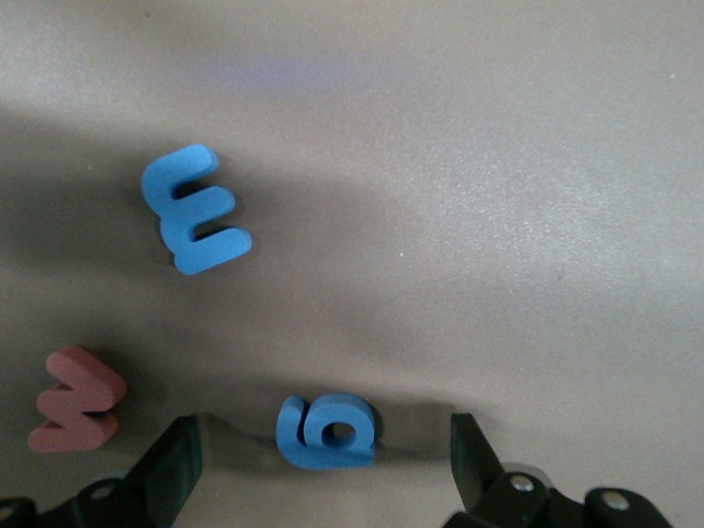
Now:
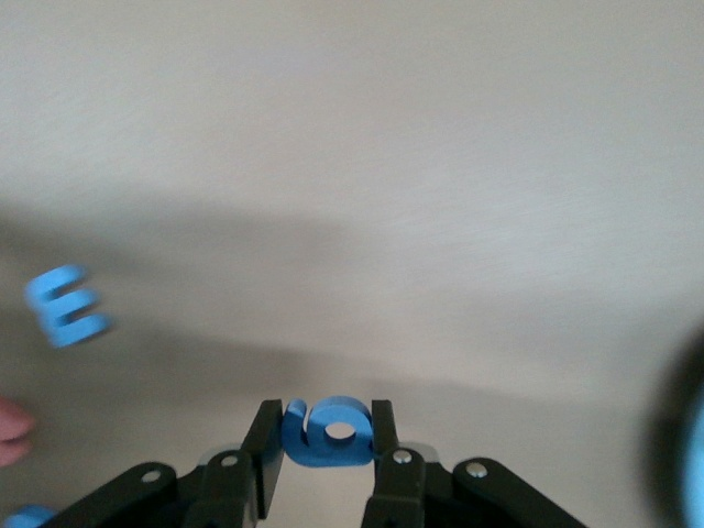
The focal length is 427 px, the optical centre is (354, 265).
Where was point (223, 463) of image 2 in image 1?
on the gripper
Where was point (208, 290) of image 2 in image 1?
[413, 204]
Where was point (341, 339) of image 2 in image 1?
[603, 292]
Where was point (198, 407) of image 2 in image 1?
[378, 381]
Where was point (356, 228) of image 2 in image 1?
[651, 121]
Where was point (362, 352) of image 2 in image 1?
[631, 314]
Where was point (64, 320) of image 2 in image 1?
[195, 232]
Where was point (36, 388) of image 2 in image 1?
[138, 337]
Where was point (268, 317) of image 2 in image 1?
[500, 251]
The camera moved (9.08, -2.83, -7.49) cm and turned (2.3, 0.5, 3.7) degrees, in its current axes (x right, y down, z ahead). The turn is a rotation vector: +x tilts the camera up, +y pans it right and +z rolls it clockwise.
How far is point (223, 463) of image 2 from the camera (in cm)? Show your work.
Same point in image 1: it moves with the camera, so can't triangulate
Depth ≈ 11.5 cm
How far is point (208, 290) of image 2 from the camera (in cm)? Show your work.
Same point in image 1: (413, 204)
Lens distortion: small
With the camera's turn undone = (413, 204) rotated by (-2.3, -0.5, -3.7) degrees = (405, 218)
Disparity in x = 405 - 208 = 197 px
Pixels from centre = 405 - 354 = 51 px
Depth = (focal length · move right - pixels from centre · move ahead) / disparity = (427 · 9.08 - 51 · (-7.49)) / 197 = (3877.16 - (-381.99)) / 197 = 4259.15 / 197 = 21.6 cm
